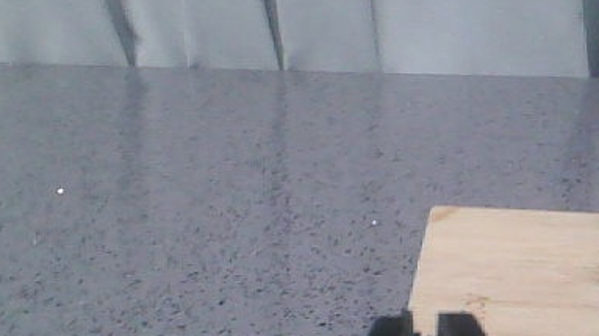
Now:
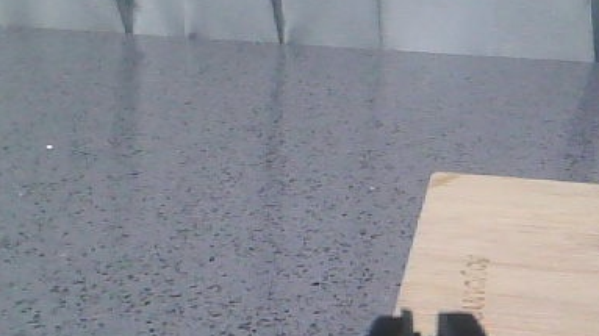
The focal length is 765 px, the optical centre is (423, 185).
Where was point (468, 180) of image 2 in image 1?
[466, 213]
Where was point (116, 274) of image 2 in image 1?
[130, 321]
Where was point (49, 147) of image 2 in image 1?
[60, 191]
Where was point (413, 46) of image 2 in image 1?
[411, 68]
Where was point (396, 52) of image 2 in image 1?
[394, 75]
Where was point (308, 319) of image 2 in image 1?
out of view
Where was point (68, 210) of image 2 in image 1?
[81, 256]
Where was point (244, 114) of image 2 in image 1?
[248, 148]
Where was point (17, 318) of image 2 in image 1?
out of view
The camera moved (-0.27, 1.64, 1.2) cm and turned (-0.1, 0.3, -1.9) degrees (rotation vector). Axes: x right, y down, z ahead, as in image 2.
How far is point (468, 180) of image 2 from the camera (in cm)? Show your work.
Same point in image 1: (466, 213)
Lens distortion: small
Corrected for the turn = (466, 213) rotated by (0.1, -0.3, 1.9) degrees = (461, 213)
Shift in y = 213 - 180 = 33 px
Pixels from centre = 213 - 185 = 28 px
Depth = (focal length * move down - pixels from centre * move ahead) / shift = (765 * 1.64 - 28 * 1.2) / 33 = (1254.6 - 33.6) / 33 = 1221 / 33 = 37.0 cm
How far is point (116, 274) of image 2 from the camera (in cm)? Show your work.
Same point in image 1: (130, 321)
Lens distortion: small
Corrected for the turn = (130, 321) rotated by (0.1, -0.3, 1.9) degrees = (121, 310)
Shift in y = 310 - 274 = 36 px
Pixels from centre = 310 - 185 = 125 px
Depth = (focal length * move down - pixels from centre * move ahead) / shift = (765 * 1.64 - 125 * 1.2) / 36 = (1254.6 - 150) / 36 = 1104.6 / 36 = 30.7 cm
